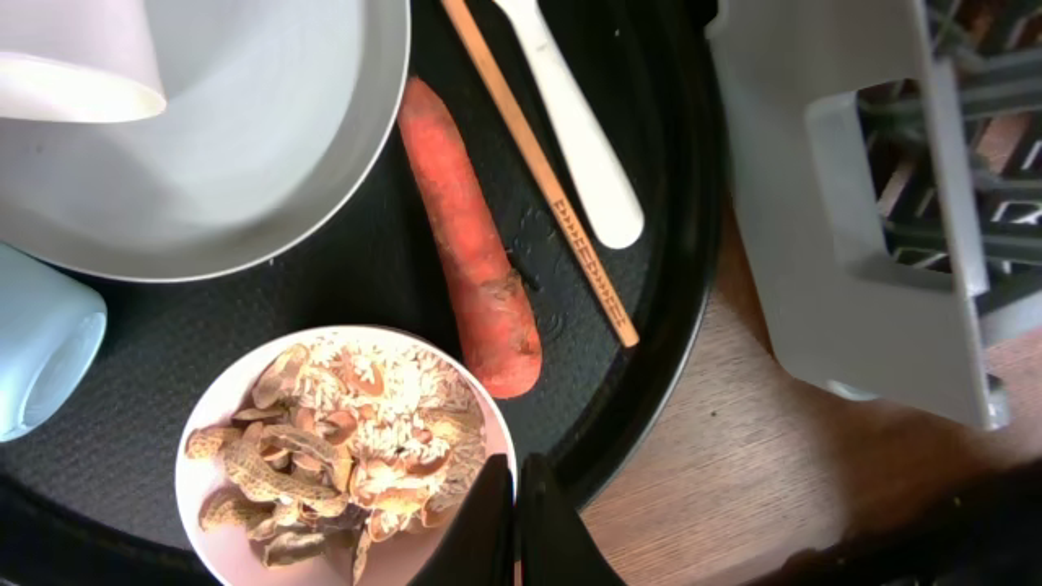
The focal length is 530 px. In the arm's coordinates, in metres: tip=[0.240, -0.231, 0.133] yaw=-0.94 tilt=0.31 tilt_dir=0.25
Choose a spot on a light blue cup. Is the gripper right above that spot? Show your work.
Light blue cup: pixel (52, 308)
Spot straight below the gripper: (486, 334)
Gap right in the image ≈ -0.145 m
Gap up in the image ≈ 0.014 m
Image right, in the arm's axes = (cos(yaw), sin(yaw)) = (cos(-0.94), sin(-0.94)) = (0.590, -0.808)
Image up, in the arm's axes = (-sin(yaw), cos(yaw)) = (0.808, 0.590)
Move = gap right · image right + gap up · image up = -0.145 · (0.590, -0.808) + 0.014 · (0.808, 0.590) = (-0.074, 0.125) m
Target = tip + move = (0.240, -0.231) + (-0.074, 0.125) = (0.166, -0.106) m
Distance to move = √((-0.074)² + 0.125²) = 0.145 m
Lined up (within 0.02 m)? 0.145 ≥ 0.02, so no
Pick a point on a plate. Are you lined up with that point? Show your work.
Plate: pixel (175, 196)
Spot straight below the gripper: (486, 334)
Gap right in the image ≈ -0.120 m
Gap up in the image ≈ 0.051 m
Image right, in the arm's axes = (cos(yaw), sin(yaw)) = (cos(-0.94), sin(-0.94)) = (0.590, -0.808)
Image up, in the arm's axes = (-sin(yaw), cos(yaw)) = (0.808, 0.590)
Move = gap right · image right + gap up · image up = -0.120 · (0.590, -0.808) + 0.051 · (0.808, 0.590) = (-0.030, 0.127) m
Target = tip + move = (0.240, -0.231) + (-0.030, 0.127) = (0.210, -0.104) m
Distance to move = √((-0.030)² + 0.127²) = 0.130 m
Lined up (within 0.02 m)? 0.130 ≥ 0.02, so no
